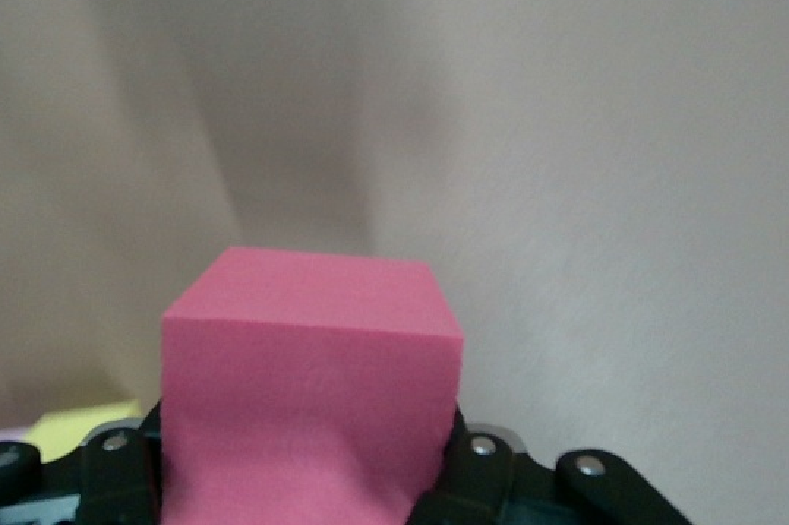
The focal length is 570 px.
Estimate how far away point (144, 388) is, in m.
0.298
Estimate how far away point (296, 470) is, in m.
0.115
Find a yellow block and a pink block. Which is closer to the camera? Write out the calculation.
Yellow block: at (57, 433), depth ≈ 28.6 cm
Pink block: at (311, 364), depth ≈ 11.2 cm
Comparison: 11.2 < 28.6
Closer to the camera: pink block
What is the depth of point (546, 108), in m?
0.240
